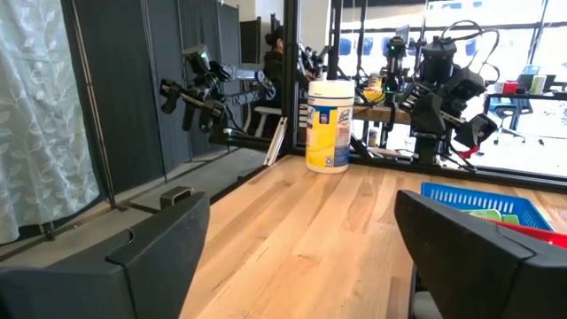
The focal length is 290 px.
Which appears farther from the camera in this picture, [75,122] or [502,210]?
[75,122]

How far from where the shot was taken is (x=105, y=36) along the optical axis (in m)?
2.149

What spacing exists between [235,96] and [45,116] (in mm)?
1635

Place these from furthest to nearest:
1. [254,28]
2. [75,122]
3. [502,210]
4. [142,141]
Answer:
[254,28] → [142,141] → [75,122] → [502,210]

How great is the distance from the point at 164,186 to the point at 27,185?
40.85 inches

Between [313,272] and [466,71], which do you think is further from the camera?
[466,71]

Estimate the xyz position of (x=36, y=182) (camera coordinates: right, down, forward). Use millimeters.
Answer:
(-1579, 143, 1833)

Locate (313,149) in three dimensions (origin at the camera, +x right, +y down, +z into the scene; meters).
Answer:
(0.072, -0.025, 0.698)

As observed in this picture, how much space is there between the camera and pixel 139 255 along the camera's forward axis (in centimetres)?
6.3

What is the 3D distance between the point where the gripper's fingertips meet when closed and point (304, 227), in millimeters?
371

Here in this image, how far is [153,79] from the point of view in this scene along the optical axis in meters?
2.554

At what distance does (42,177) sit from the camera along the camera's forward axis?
1855 millimetres

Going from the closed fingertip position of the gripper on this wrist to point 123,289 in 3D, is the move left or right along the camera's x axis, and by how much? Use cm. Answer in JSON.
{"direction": "left", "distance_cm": 4.3}

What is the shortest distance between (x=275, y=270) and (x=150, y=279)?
322mm

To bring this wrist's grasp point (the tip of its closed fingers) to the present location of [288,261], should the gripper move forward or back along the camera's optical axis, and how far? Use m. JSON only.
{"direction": "forward", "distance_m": 0.275}

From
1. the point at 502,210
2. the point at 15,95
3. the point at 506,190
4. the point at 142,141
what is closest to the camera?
the point at 502,210

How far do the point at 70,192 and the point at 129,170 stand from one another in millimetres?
503

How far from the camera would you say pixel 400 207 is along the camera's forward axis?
105mm

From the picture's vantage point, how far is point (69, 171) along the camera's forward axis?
200.0 cm

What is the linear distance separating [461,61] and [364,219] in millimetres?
364

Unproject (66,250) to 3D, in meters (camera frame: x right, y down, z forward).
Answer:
(-1.391, 0.582, 1.839)

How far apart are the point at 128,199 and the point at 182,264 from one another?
8.832 feet

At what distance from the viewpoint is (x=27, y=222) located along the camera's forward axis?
1.859m

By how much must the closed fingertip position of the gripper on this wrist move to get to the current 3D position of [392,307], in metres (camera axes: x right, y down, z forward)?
(0.110, 0.143, 0.205)

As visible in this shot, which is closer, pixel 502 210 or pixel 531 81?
pixel 502 210

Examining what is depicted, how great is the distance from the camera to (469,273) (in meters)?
0.072

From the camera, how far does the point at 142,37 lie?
242.2 cm
